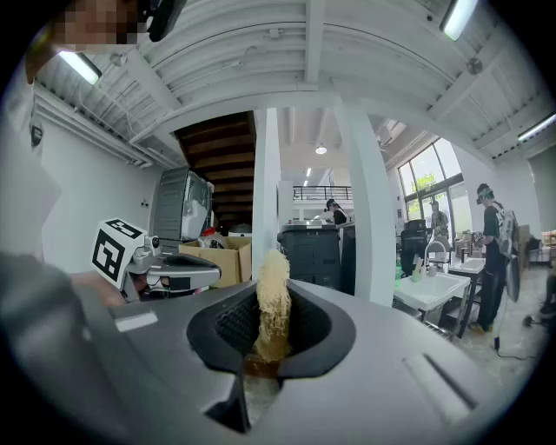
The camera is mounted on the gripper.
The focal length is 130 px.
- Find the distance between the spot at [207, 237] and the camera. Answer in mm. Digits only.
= 1092
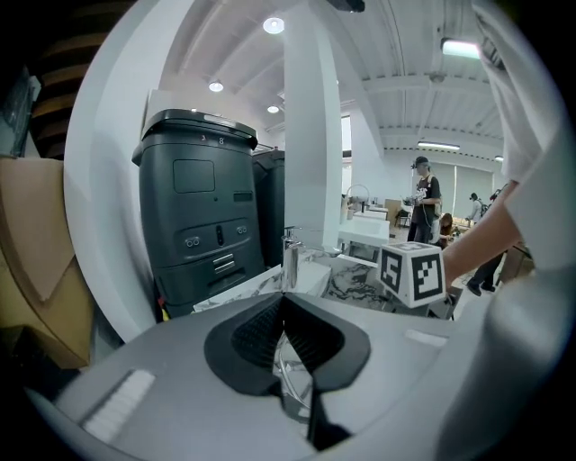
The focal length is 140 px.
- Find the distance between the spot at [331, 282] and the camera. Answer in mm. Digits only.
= 485
